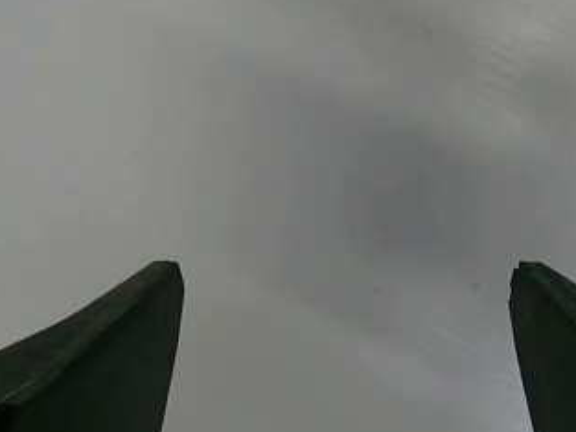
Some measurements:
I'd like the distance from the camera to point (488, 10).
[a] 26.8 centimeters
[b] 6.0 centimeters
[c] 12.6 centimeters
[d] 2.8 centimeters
a
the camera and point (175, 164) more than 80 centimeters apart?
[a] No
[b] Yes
a
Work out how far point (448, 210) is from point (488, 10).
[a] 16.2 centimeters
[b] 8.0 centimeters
b
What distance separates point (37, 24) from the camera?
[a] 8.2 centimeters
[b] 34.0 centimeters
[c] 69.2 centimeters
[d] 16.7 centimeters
b
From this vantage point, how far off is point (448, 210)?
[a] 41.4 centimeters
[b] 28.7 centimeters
b
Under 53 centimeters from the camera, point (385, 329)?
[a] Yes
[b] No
a
